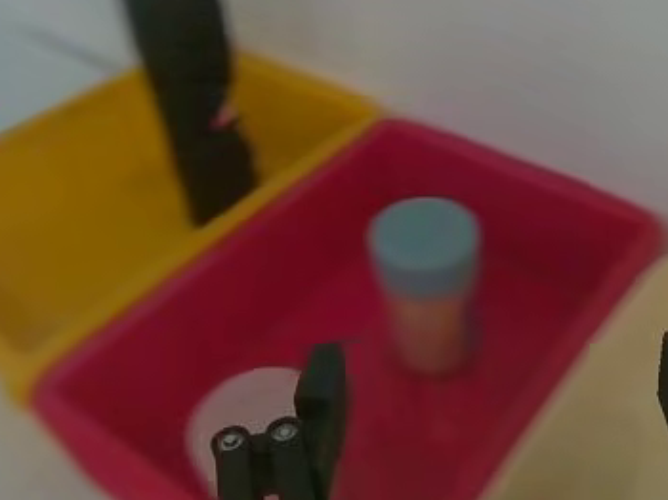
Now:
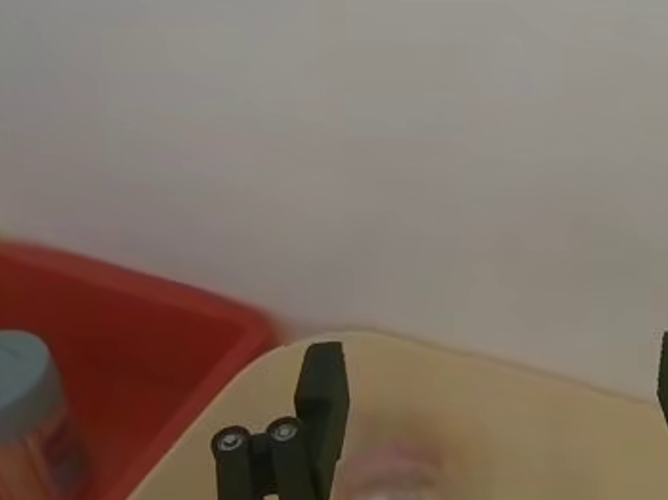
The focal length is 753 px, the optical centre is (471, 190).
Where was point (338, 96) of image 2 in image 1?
out of view
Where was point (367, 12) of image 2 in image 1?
out of view
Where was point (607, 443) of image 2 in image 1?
out of view
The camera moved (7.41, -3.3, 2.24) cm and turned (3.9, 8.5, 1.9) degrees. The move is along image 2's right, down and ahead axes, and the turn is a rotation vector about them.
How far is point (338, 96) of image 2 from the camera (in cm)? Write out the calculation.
In image 1: out of view, so can't triangulate
Estimated depth ≈ 31.7 cm
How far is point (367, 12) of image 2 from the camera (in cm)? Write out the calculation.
In image 1: out of view, so can't triangulate
Estimated depth ≈ 28.9 cm
